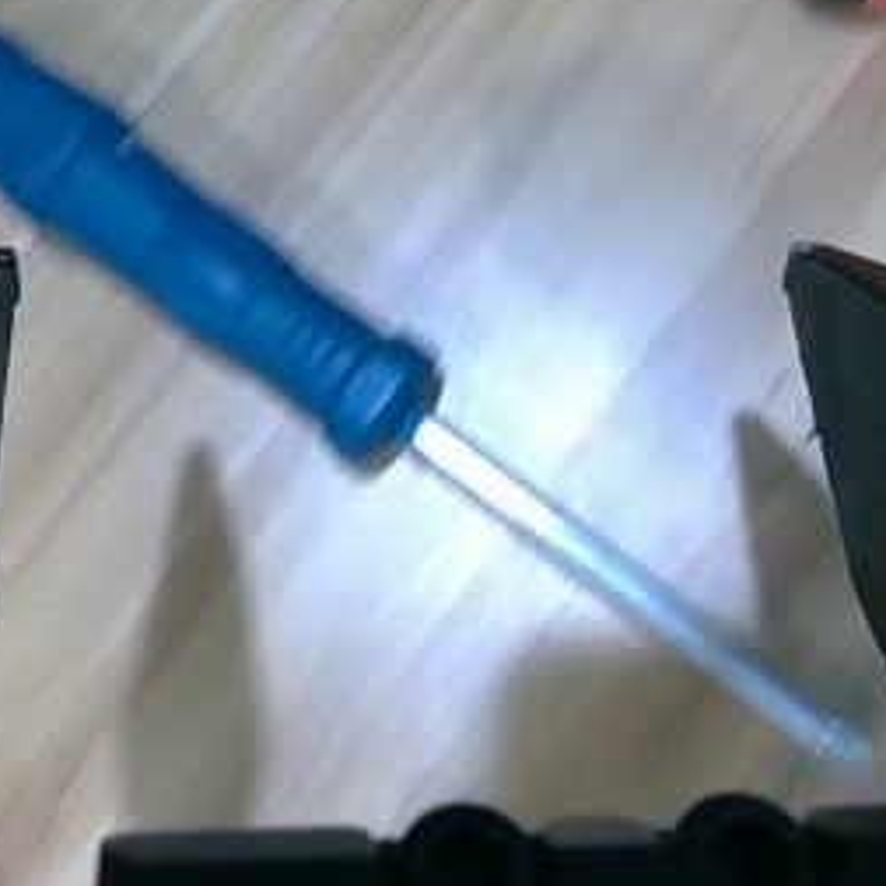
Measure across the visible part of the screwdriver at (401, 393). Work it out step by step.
True size ~ 1.8 cm
Endpoints: (350, 460), (430, 357)
Apparent size = sqrt((430 - 350)**2 + (460 - 357)**2) = 130 px
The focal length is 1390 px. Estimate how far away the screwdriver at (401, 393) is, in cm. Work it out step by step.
Depth = focal length * true size / apparent size = 1390 * 1.8 / 130 = 19.2 cm
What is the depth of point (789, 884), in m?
0.06
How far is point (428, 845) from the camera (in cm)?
6.3
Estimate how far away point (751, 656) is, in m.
0.19
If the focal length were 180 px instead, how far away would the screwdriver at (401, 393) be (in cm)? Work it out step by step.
Depth = focal length * true size / apparent size = 180 * 1.8 / 130 = 2.5 cm
